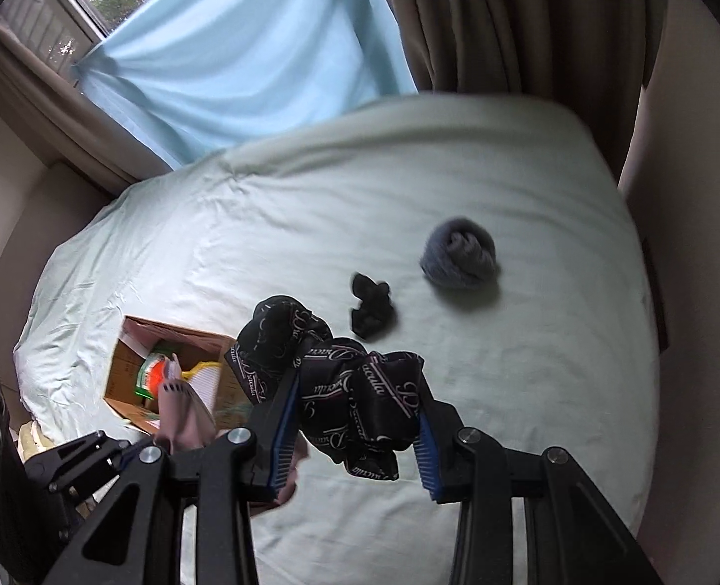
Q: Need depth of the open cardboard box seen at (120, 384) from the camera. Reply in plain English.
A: The open cardboard box seen at (120, 384) is at a depth of 42.6 cm.
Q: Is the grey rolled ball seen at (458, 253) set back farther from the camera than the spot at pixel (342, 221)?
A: no
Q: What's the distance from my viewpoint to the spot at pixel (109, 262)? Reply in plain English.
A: The range from the camera to the spot at pixel (109, 262) is 81.1 cm.
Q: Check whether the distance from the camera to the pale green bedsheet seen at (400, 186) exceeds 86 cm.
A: no
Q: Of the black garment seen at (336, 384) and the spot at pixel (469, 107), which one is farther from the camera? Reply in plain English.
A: Comparing the black garment seen at (336, 384) and the spot at pixel (469, 107), the more distant object is the spot at pixel (469, 107).
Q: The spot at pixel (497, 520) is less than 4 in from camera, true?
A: yes
